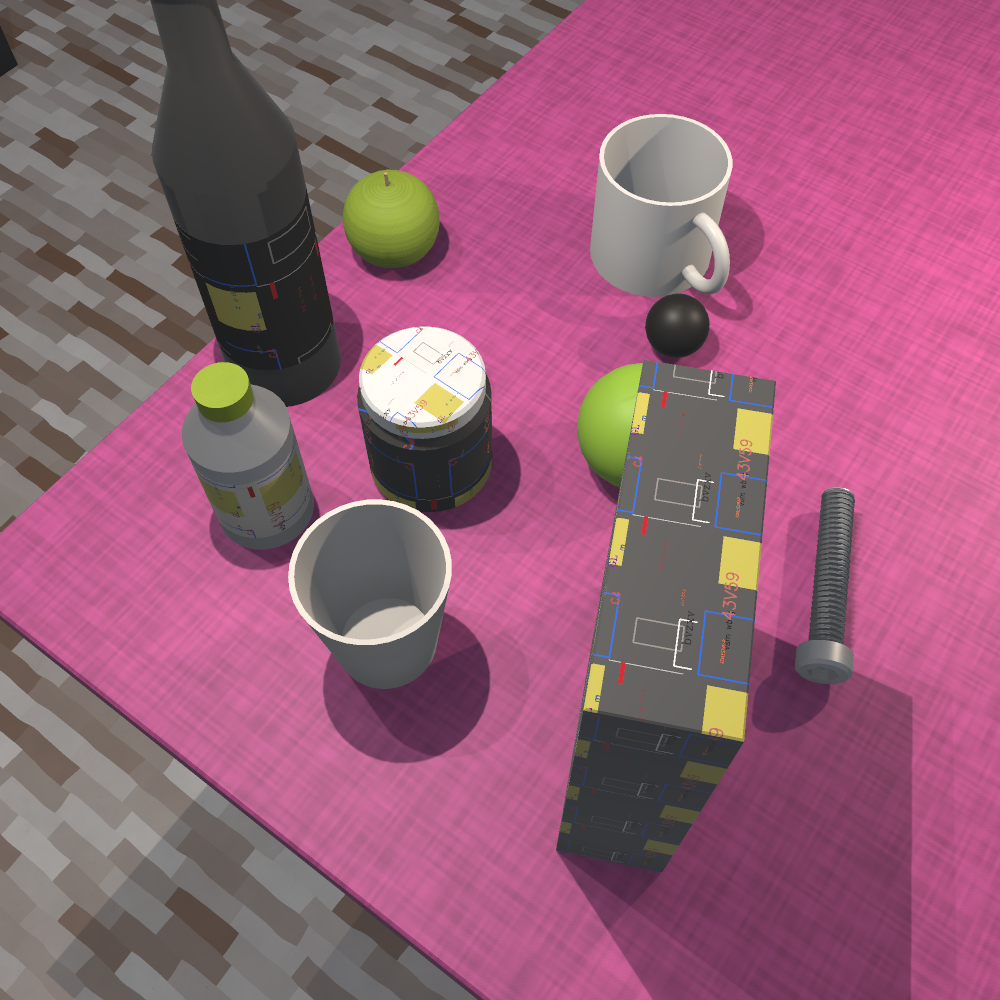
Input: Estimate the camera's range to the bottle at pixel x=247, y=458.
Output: around 56.9 cm
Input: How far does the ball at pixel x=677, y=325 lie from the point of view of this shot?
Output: around 68.9 cm
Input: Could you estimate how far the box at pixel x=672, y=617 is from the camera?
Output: around 38.6 cm
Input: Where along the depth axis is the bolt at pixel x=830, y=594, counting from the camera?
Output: around 60.5 cm
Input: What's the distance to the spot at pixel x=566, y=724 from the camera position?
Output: around 59.0 cm
